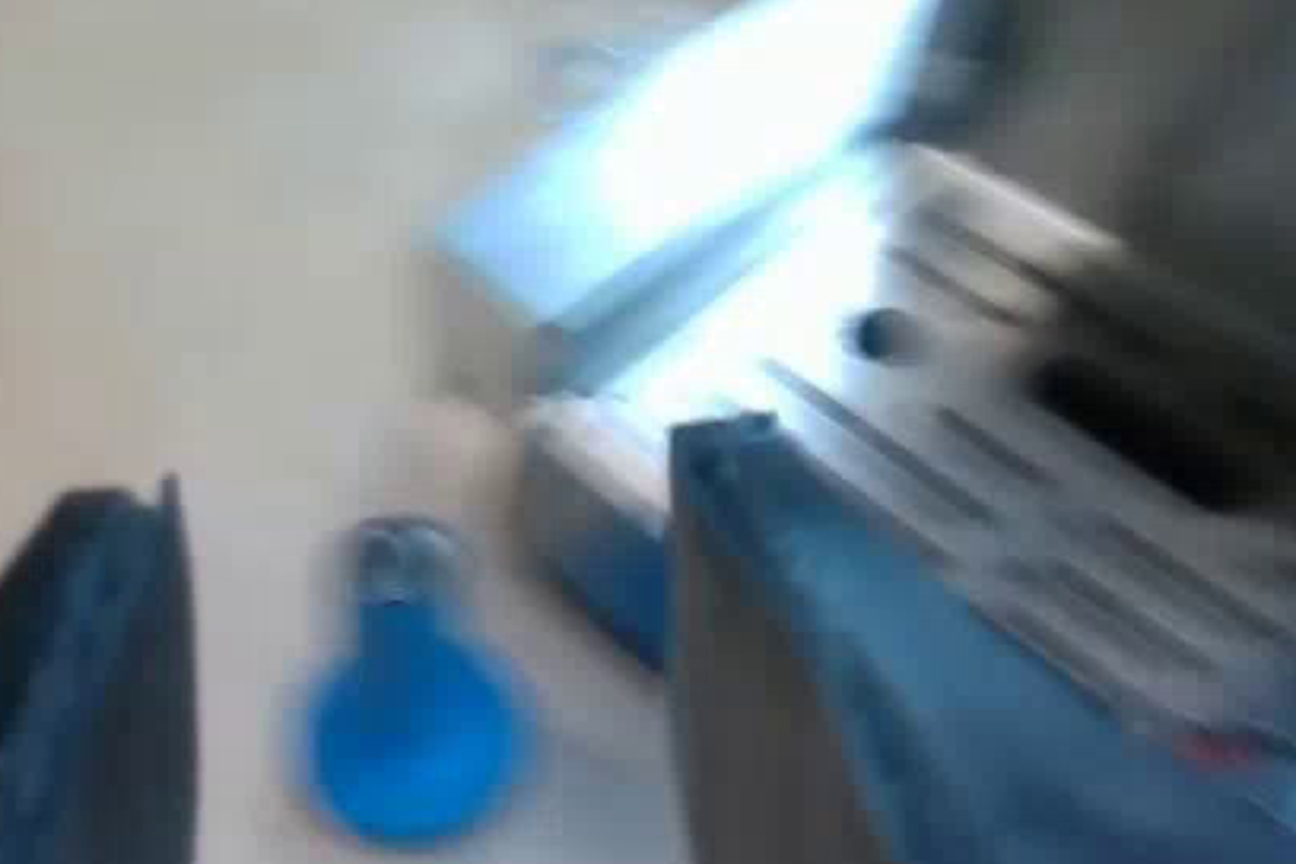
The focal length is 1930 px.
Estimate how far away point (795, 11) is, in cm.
53.9
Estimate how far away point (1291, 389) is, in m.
0.419
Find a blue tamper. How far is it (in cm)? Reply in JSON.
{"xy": [417, 719], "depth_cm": 41.2}
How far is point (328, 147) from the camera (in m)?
0.591
